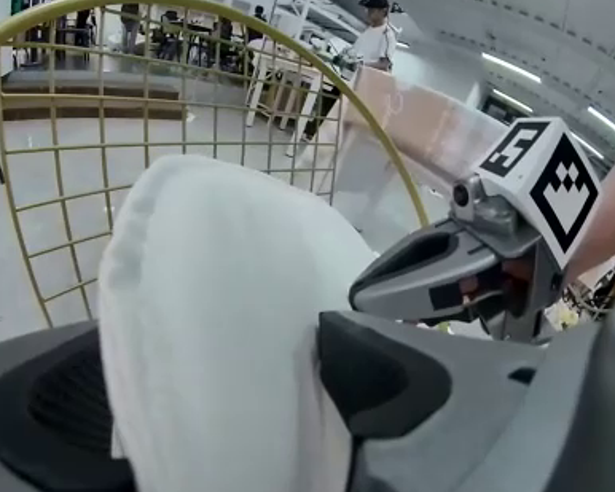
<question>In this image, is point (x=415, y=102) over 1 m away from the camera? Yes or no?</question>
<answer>no</answer>
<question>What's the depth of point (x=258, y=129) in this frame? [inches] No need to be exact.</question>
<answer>94 in</answer>
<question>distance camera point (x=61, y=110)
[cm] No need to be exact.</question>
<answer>98 cm</answer>
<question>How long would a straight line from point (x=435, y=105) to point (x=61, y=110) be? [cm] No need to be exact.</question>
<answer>227 cm</answer>
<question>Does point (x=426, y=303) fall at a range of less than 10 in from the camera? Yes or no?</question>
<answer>yes</answer>
